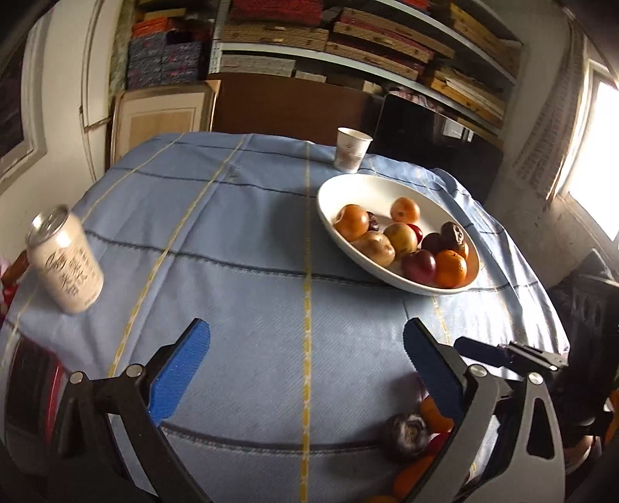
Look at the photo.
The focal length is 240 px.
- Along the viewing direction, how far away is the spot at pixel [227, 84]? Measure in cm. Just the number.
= 95.9
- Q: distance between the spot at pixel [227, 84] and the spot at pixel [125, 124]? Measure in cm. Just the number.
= 63.3
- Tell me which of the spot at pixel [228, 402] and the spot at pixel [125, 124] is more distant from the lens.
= spot at pixel [125, 124]
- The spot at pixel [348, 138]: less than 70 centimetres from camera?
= Yep
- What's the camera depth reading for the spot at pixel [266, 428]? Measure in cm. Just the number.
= 13.4
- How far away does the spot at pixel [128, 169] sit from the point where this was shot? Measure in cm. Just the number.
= 32.1
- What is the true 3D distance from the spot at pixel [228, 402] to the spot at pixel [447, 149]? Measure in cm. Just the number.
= 152.2
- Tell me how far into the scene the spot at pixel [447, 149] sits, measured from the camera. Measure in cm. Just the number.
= 113.2
